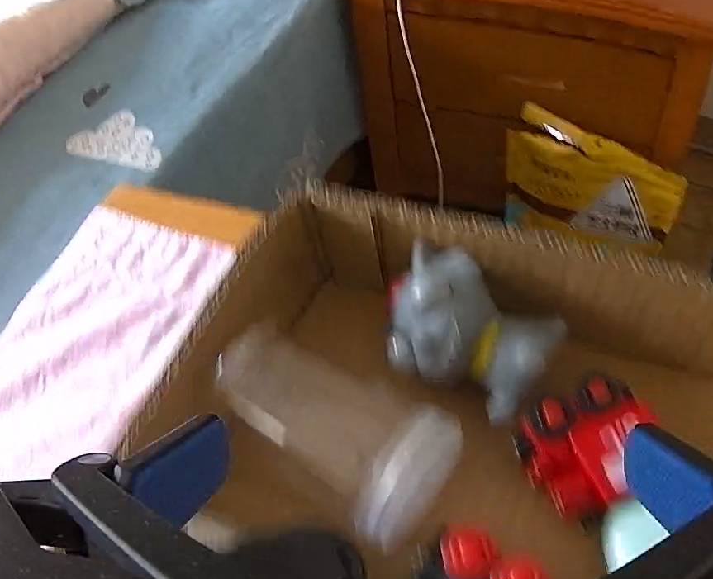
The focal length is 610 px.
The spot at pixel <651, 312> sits twenty-four centimetres from the camera.
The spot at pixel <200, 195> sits sixty-two centimetres from the camera.
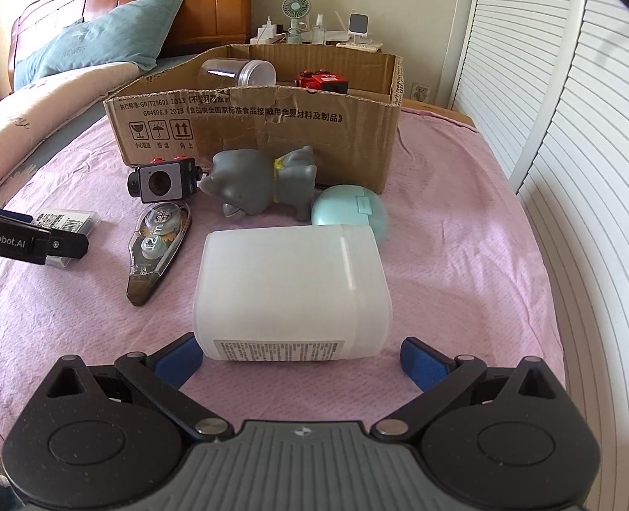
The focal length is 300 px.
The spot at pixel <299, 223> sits twenty-one centimetres from the camera.
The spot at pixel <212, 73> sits thirty-one centimetres from the camera.
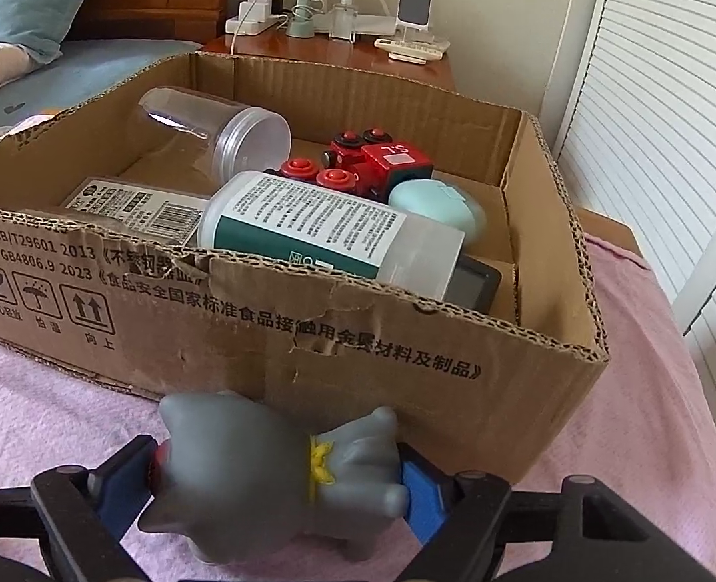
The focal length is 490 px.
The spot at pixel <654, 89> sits seventy-one centimetres from the camera.
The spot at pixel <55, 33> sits seventy-six centimetres from the camera.
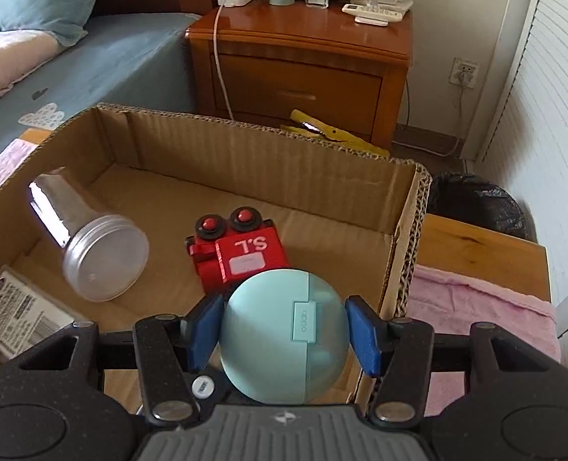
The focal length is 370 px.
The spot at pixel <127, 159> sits twenty-nine centimetres from the camera.
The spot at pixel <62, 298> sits twenty-one centimetres from the camera.
